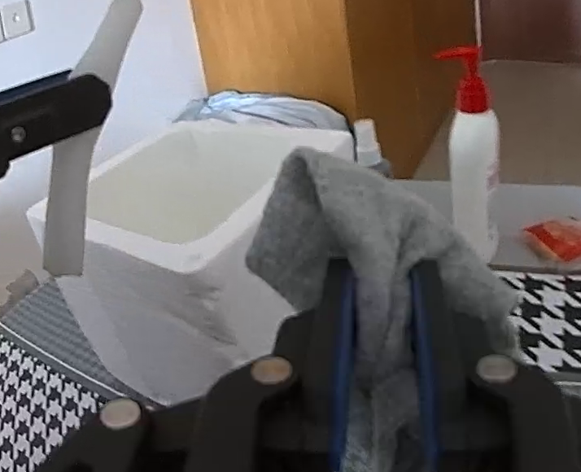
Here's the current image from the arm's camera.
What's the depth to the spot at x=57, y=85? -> roughly 151 mm
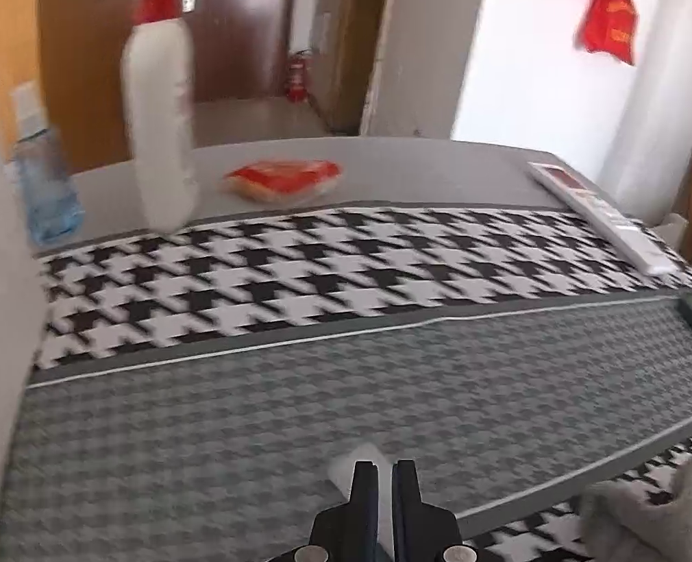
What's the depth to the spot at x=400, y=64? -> roughly 1627 mm
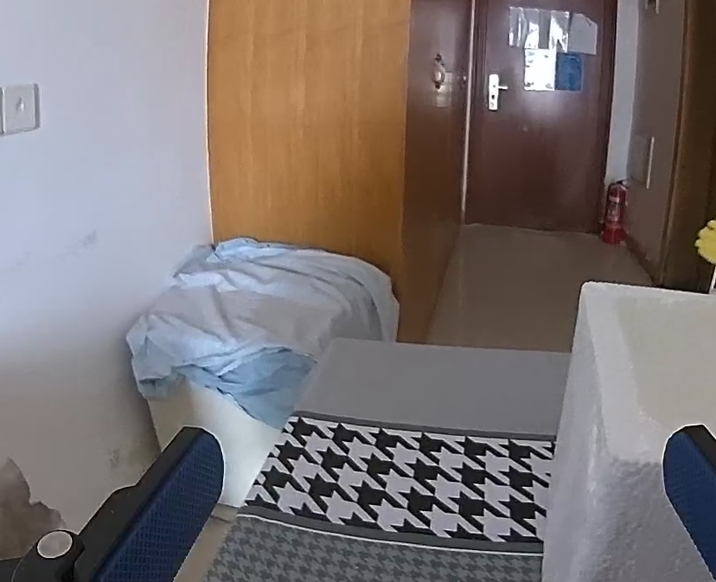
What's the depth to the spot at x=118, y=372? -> roughly 1199 mm
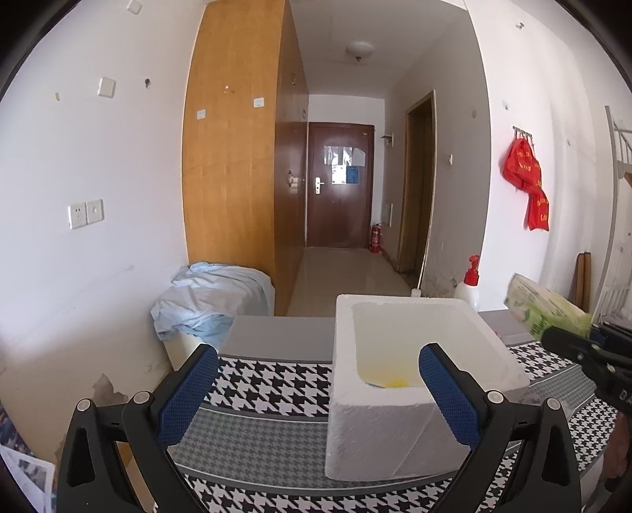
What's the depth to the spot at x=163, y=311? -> roughly 1005 mm
